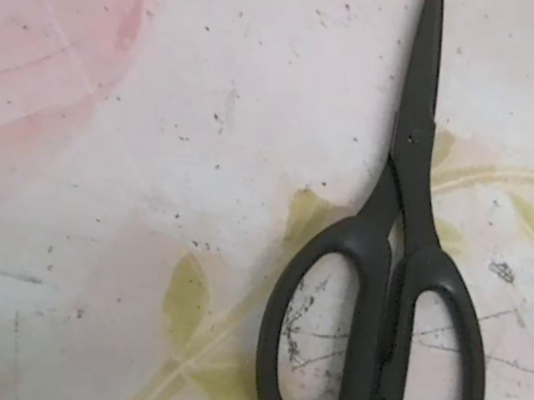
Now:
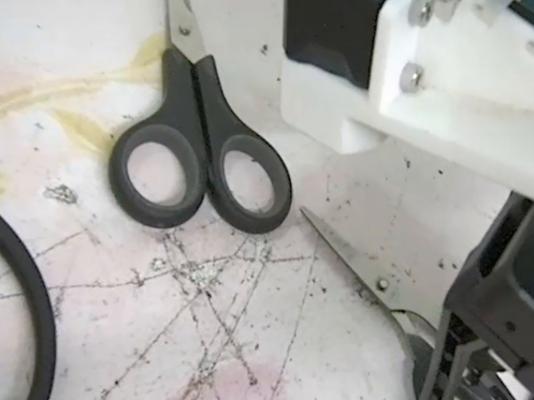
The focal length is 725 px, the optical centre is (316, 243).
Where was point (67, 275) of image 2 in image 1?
[494, 346]
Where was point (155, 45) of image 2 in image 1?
out of view
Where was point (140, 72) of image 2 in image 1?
out of view
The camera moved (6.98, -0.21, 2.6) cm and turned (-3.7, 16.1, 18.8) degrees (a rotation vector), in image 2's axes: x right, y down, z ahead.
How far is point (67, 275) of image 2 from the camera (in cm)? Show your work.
Same point in image 1: (494, 346)
Lens distortion: small, but non-square pixels can throw off triangulation
Estimated depth ≈ 21.5 cm
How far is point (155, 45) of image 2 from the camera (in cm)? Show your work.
Same point in image 1: out of view, so can't triangulate
Estimated depth ≈ 26.4 cm
